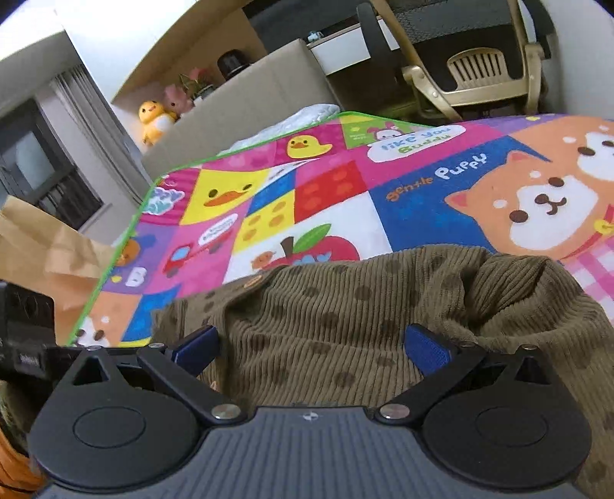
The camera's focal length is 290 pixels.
**Question:** From the camera, how far is the pink plush toy at (x=177, y=98), in cm? Number only.
**Answer:** 168.2

**Question:** How far off is the yellow plush duck at (x=154, y=119) from the pink plush toy at (x=177, y=98), in cm? Number only.
**Answer:** 23.7

**Question:** Depth to the yellow plush duck at (x=154, y=119), please. I need it in cm. Number only.
**Answer:** 164.1

**Question:** Which is the more distant of point (x=154, y=152) and point (x=85, y=286)?
**Answer:** point (x=154, y=152)

**Question:** I want to know how far point (x=304, y=83) is from the camera. I need it in cm. Number only.
**Answer:** 109.8

**Question:** How far off is point (x=373, y=295) from whoever took this picture, in cm? Number only.
**Answer:** 14.4

**Question:** what's the gap in depth from point (x=303, y=54) to point (x=83, y=138)
I need it in cm. Number only.
**Answer:** 87.4

**Question:** Camera distance of point (x=231, y=158), in cm? Number only.
**Answer:** 70.2

